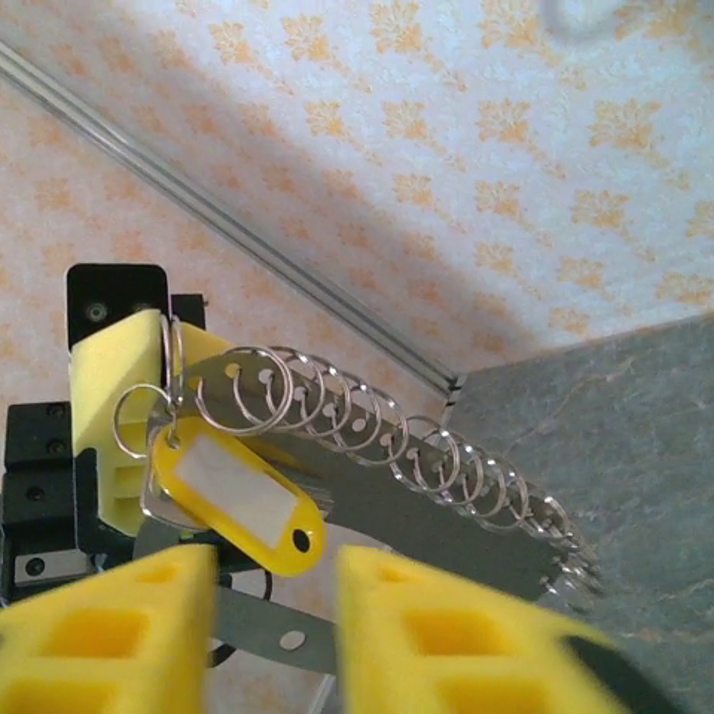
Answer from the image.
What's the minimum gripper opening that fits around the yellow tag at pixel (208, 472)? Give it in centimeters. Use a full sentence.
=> To fit around the yellow tag at pixel (208, 472), the fingers should spread 2.1 centimetres.
